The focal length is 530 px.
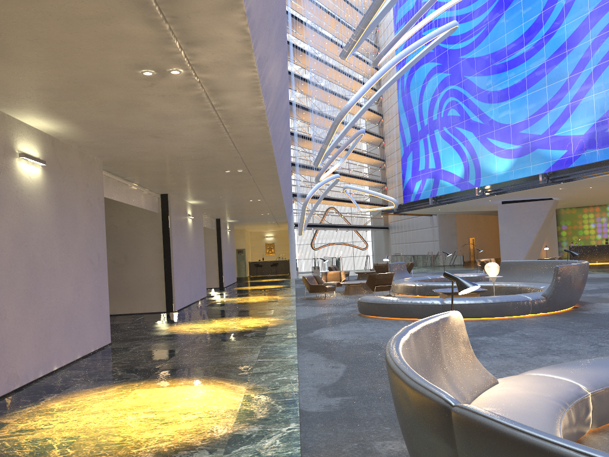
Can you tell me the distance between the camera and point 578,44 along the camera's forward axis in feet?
81.8

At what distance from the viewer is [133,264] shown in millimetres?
15285

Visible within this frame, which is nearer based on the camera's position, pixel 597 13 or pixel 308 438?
pixel 308 438

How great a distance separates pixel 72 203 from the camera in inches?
333

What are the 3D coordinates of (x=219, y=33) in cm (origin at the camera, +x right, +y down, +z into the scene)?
(-74, -186, 460)

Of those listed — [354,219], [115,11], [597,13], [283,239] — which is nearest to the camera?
[115,11]

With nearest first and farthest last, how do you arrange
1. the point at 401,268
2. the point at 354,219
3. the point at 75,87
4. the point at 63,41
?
the point at 63,41, the point at 75,87, the point at 401,268, the point at 354,219

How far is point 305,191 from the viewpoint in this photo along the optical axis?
45750 millimetres

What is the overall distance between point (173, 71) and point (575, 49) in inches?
1002

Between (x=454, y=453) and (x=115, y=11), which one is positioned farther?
(x=115, y=11)

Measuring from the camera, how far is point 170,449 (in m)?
4.21

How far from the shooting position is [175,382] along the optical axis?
6.51 metres

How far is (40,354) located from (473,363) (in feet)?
19.0

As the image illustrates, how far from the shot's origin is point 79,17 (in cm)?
416

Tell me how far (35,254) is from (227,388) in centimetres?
335

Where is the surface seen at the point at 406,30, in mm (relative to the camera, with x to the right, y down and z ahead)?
(4069, -8632, 21030)

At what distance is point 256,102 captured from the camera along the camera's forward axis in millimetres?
6727

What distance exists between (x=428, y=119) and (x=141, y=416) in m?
35.6

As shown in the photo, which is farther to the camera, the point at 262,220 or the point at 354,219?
the point at 354,219

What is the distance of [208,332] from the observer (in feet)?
35.3

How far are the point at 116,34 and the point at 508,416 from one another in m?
4.23

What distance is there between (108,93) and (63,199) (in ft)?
8.99

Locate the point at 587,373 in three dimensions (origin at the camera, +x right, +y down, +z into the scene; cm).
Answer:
(229, 102, 426)
